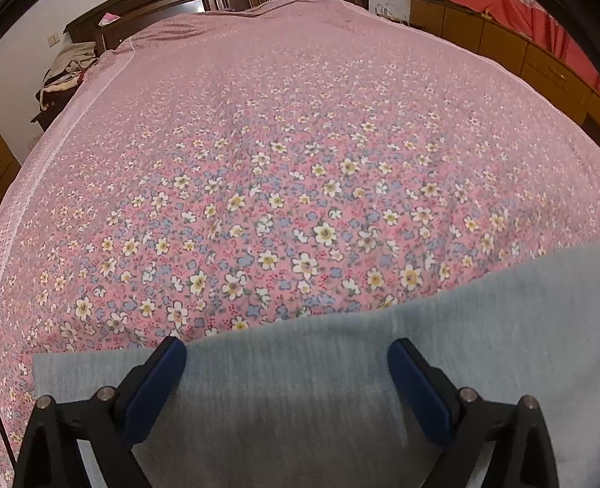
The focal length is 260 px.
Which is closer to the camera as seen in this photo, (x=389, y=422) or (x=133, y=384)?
(x=133, y=384)

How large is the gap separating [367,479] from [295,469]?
0.108 ft

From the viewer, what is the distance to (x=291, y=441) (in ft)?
0.276

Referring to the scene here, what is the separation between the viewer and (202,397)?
0.305 feet

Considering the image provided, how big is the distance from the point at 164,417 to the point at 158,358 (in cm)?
3.5

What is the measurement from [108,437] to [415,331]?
129mm

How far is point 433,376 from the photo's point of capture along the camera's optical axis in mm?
75

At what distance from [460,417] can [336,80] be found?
0.939 feet

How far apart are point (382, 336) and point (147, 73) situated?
1.926 feet

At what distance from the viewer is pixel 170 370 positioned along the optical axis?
8.8 centimetres

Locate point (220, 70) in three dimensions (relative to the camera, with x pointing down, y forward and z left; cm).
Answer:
(-24.4, 28.1, 10.4)

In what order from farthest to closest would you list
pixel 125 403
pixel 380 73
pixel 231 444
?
pixel 380 73, pixel 231 444, pixel 125 403

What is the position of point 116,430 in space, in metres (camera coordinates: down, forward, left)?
(0.050, 0.042, 0.050)

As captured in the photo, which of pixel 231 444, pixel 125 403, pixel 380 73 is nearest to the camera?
pixel 125 403

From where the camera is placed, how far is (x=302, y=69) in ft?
0.827

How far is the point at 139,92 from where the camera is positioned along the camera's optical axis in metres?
0.290

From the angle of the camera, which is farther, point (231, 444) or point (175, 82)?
point (175, 82)

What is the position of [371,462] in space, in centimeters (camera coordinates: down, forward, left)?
(9.3, 7.7, -3.4)

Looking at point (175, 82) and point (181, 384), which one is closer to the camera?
point (181, 384)

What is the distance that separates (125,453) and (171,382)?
54 millimetres

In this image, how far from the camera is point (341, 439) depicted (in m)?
0.084

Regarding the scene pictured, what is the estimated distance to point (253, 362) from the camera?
10.3cm

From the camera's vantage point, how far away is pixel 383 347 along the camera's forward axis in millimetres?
106
